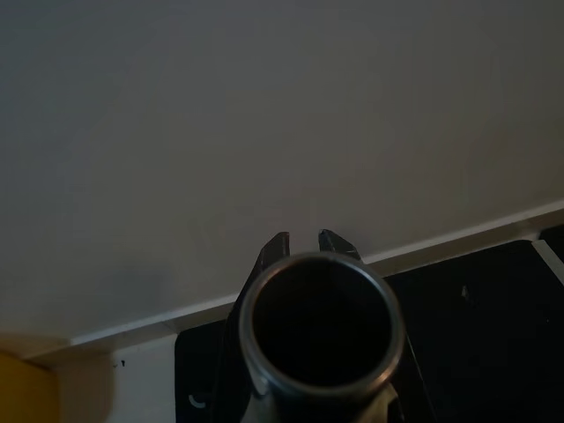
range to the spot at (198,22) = 30.4 cm
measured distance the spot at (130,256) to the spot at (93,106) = 26.3 cm
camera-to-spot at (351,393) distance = 8.9 cm
